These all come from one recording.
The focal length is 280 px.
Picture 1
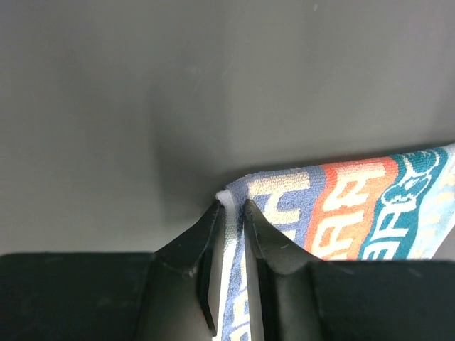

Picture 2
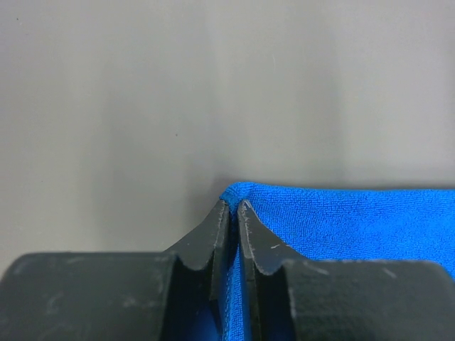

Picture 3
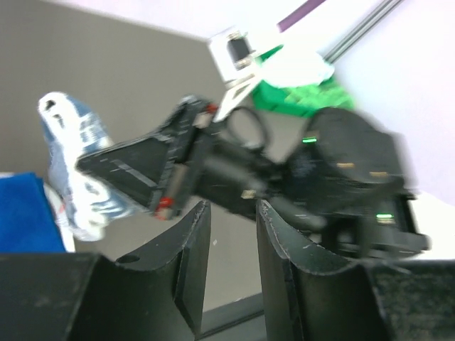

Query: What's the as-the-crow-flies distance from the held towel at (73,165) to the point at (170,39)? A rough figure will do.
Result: 25 inches
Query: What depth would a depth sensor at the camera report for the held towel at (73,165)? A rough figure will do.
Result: 9 inches
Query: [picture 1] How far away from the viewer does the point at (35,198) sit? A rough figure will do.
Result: 4 inches
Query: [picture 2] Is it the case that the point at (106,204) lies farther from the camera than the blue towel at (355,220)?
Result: No
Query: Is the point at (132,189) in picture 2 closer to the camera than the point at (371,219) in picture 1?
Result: Yes
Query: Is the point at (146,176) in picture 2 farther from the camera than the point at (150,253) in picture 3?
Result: Yes
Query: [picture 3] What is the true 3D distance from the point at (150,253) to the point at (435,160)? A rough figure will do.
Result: 36 inches
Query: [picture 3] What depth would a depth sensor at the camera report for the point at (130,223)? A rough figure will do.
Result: 20 inches
